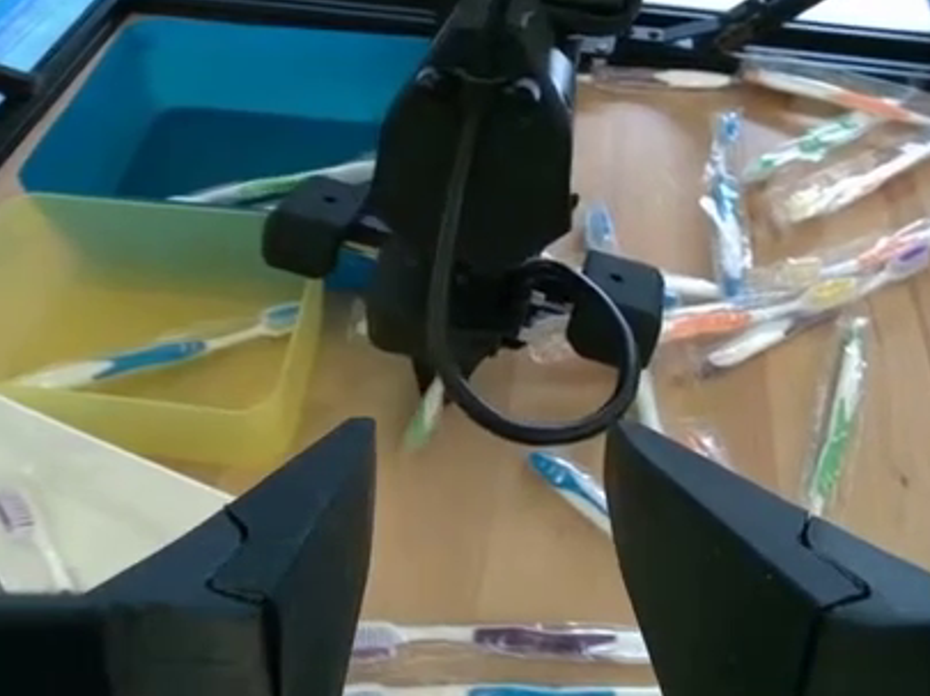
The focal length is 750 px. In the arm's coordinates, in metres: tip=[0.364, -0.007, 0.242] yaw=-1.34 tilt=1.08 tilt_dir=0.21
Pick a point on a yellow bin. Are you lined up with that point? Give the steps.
Yellow bin: at (88, 276)
Where the gripper would land if it went straight down: below the image
Error right in the image: about -0.207 m
Error up in the image: about 0.261 m
Image right, in the arm's axes = (cos(yaw), sin(yaw)) = (cos(-1.34), sin(-1.34)) = (0.229, -0.973)
Image up, in the arm's axes = (-sin(yaw), cos(yaw)) = (0.973, 0.229)
Move = error right * image right + error up * image up = -0.207 * (0.229, -0.973) + 0.261 * (0.973, 0.229) = (0.207, 0.261) m
Goal = tip + move = (0.364, -0.007) + (0.207, 0.261) = (0.571, 0.254) m
Length of the move = sqrt(0.207^2 + 0.261^2) = 0.333 m
Lined up (within 0.02 m)? 0.333 >= 0.02, so no
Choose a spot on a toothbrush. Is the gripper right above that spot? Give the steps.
Toothbrush: at (171, 352)
Where the gripper would land if it went straight down: below the image
Error right in the image: about -0.143 m
Error up in the image: about 0.202 m
Image right, in the arm's axes = (cos(yaw), sin(yaw)) = (cos(-1.34), sin(-1.34)) = (0.229, -0.973)
Image up, in the arm's axes = (-sin(yaw), cos(yaw)) = (0.973, 0.229)
Move = error right * image right + error up * image up = -0.143 * (0.229, -0.973) + 0.202 * (0.973, 0.229) = (0.164, 0.185) m
Goal = tip + move = (0.364, -0.007) + (0.164, 0.185) = (0.528, 0.178) m
Length of the move = sqrt(0.164^2 + 0.185^2) = 0.247 m
Lined up (within 0.02 m)? 0.247 >= 0.02, so no
